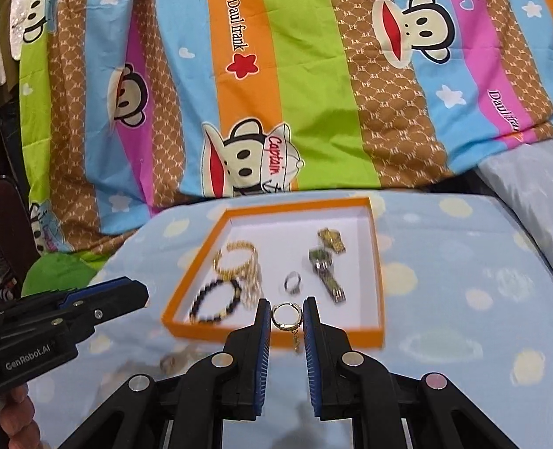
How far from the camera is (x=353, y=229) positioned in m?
0.342

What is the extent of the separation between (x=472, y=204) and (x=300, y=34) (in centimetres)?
47.3

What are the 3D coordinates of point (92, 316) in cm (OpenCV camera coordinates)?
(-10.2, 4.8, 11.9)

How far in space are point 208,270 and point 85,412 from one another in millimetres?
238

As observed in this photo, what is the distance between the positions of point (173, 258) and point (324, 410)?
1.184ft

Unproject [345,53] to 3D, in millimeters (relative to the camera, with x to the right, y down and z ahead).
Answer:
(137, -353, 468)

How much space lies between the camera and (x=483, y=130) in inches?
14.97

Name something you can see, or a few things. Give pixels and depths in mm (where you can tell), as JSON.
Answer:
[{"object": "silver ring", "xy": [293, 283]}, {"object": "pale blue sheet", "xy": [440, 297], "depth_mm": 220}, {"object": "dark beaded bracelet", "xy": [216, 304]}, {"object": "striped cartoon-monkey quilt", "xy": [286, 77], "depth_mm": 508}, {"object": "gold chain bracelet", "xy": [236, 262]}, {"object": "dangling chain", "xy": [285, 316]}]

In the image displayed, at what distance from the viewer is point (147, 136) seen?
64.4cm

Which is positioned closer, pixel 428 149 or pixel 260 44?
pixel 428 149

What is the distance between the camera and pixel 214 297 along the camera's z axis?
0.296m

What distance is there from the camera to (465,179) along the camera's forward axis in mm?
397

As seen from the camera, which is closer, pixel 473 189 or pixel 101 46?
pixel 473 189

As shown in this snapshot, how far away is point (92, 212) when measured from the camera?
58.0cm

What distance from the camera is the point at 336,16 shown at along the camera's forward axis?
457 mm

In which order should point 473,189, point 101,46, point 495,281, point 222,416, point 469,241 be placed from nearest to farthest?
point 222,416 < point 495,281 < point 469,241 < point 473,189 < point 101,46

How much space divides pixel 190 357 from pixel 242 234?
197mm

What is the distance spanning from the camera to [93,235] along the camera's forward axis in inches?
23.54
